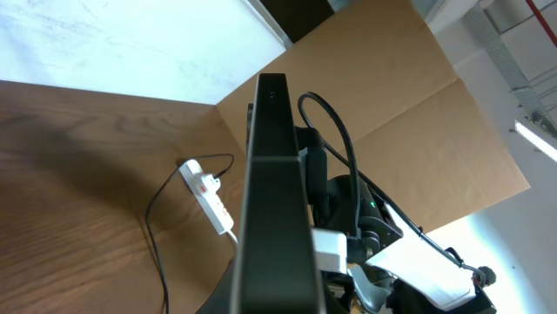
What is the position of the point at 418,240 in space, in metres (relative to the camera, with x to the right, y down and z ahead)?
(0.155, 0.093, 0.318)

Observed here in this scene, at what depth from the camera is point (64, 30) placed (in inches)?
16.82

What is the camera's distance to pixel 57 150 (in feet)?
1.51

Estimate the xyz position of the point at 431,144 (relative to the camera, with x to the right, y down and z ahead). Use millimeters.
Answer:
(485, -42, 908)

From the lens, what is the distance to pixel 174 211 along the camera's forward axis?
0.63 m

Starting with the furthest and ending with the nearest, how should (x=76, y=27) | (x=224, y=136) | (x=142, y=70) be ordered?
(x=224, y=136) > (x=142, y=70) > (x=76, y=27)

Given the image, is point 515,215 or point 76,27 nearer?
point 76,27

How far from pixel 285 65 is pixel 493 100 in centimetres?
290.0

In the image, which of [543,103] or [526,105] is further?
[526,105]

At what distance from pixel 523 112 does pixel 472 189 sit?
108.15 inches

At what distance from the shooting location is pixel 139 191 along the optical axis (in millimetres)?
569

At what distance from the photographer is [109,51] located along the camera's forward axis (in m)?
0.52

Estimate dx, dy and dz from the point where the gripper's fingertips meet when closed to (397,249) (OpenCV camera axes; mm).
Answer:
(124, 64, 203)

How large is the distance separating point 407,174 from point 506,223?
2919 millimetres

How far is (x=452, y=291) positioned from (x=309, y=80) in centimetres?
78.8

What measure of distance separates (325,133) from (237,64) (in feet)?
1.23

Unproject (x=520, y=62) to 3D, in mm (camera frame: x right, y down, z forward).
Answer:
(2203, -871, 2568)

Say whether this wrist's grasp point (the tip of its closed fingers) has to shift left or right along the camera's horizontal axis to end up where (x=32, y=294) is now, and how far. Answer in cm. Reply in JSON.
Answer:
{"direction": "left", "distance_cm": 29.8}

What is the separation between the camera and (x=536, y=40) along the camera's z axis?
8.250ft

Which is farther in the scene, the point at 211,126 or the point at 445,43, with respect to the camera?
the point at 445,43

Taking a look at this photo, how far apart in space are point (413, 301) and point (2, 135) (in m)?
0.64

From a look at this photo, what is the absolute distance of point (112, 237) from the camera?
1.526 feet

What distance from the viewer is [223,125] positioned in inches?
44.69

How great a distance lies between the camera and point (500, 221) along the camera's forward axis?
2990mm

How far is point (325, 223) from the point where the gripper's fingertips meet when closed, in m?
0.17

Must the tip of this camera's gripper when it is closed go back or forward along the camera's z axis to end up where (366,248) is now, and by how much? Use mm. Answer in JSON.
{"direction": "forward", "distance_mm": 176}

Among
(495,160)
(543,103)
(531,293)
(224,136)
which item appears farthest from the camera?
(531,293)
